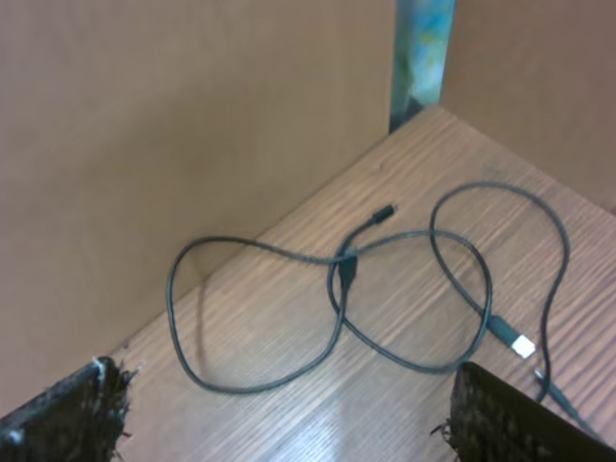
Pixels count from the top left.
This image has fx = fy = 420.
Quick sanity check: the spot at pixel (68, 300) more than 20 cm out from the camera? yes
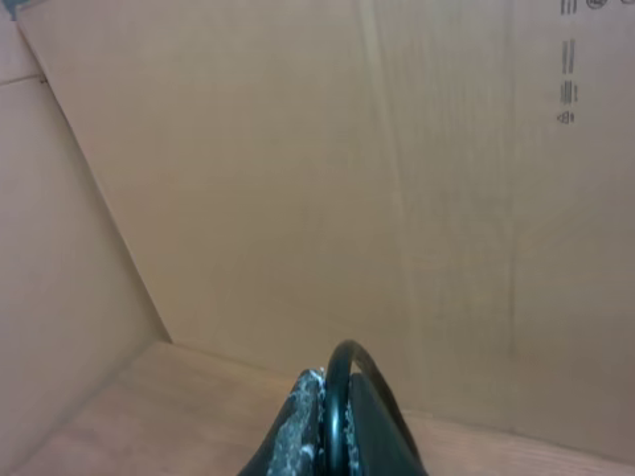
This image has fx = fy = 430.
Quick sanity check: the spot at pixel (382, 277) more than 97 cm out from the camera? no
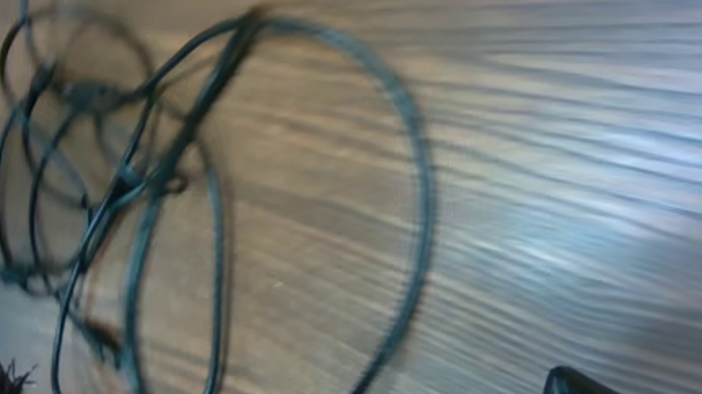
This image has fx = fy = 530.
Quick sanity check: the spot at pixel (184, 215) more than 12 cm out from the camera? yes
